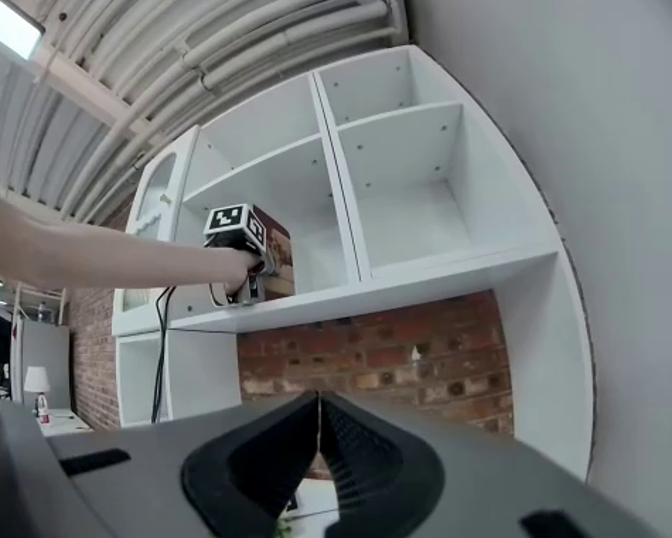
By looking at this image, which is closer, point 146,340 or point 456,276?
point 456,276

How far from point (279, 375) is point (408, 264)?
1.691 ft

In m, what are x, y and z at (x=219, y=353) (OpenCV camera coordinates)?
(-0.302, 0.218, 0.484)

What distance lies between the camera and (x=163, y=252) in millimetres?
206

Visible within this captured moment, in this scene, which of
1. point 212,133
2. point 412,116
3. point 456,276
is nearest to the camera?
point 456,276

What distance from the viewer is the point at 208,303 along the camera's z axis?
19.25 inches

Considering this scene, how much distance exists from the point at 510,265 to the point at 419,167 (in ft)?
1.136

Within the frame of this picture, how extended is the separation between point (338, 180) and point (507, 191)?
0.957ft

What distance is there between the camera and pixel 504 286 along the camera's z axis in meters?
0.401

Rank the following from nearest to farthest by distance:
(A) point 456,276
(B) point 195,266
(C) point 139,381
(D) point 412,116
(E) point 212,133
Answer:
1. (B) point 195,266
2. (A) point 456,276
3. (D) point 412,116
4. (C) point 139,381
5. (E) point 212,133

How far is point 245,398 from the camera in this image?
22.93 inches

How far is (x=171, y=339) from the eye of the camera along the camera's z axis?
0.359 meters

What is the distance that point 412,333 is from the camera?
0.523 m

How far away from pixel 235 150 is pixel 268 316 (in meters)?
0.645

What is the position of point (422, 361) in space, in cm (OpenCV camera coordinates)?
(22.2, 23.1, 49.7)

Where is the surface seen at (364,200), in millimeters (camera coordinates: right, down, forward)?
(81, -196, 601)

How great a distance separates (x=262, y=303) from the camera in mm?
327

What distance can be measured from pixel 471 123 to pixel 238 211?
0.456 meters

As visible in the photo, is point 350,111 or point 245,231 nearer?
point 245,231

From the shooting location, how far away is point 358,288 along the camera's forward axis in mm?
286

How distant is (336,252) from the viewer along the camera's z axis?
582mm

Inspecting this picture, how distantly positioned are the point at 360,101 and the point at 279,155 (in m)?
0.384

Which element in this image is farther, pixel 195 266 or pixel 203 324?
pixel 203 324
